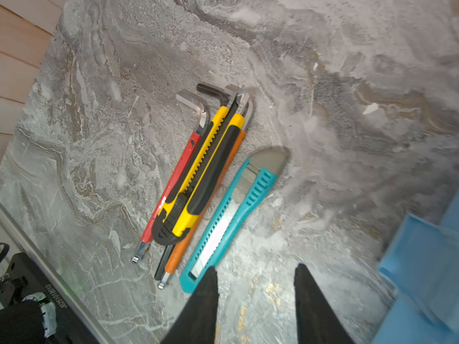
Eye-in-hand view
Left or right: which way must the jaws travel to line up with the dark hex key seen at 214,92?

I'm going with left.

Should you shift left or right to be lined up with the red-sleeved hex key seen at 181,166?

Left, as far as I can tell.

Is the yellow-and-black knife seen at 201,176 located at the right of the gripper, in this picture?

No

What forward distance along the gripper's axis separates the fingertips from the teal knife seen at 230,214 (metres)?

Estimated 0.096 m.

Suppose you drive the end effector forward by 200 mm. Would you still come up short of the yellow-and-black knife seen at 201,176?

No

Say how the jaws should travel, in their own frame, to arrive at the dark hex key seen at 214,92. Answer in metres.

It's 0.038 m to the left, 0.048 m up and 0.166 m forward in the gripper's frame.

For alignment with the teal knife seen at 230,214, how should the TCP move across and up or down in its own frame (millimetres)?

To center the teal knife seen at 230,214 on the tool axis, the gripper moves 20 mm to the left and 48 mm down.

